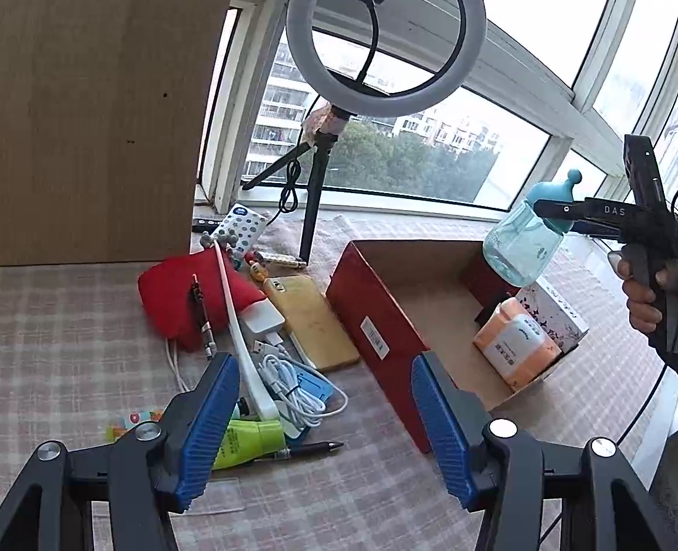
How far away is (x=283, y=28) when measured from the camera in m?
0.392

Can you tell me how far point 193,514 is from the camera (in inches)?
8.78

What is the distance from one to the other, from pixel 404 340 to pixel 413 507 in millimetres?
171

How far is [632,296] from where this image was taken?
27.7 centimetres

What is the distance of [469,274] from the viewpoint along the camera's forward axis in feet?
2.032

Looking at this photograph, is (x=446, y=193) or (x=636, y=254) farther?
(x=446, y=193)

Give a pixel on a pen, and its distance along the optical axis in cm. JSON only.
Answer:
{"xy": [304, 450], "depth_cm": 29.7}

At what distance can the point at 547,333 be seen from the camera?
0.459 metres

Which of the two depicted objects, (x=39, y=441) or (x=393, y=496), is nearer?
(x=39, y=441)

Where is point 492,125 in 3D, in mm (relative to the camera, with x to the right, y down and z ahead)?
(369, -353, 754)

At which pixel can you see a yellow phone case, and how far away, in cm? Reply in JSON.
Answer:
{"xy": [309, 320], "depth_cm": 42.1}

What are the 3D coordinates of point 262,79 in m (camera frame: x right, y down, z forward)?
(-0.103, -0.266, 0.431)

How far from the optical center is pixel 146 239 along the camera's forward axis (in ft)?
1.291

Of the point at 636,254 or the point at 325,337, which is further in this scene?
the point at 325,337

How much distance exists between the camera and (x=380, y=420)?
0.360 m

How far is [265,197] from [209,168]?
11.4 cm

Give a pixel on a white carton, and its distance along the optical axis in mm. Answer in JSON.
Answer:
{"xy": [551, 306], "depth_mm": 453}

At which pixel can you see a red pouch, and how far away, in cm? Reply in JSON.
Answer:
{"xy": [189, 293], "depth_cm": 33.7}

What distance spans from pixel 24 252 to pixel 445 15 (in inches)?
26.57

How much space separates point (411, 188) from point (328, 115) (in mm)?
399

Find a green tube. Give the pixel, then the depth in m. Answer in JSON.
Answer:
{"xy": [245, 438], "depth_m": 0.264}

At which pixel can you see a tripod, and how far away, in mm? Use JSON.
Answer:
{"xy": [315, 193], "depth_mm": 487}

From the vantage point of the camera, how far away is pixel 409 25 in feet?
1.423
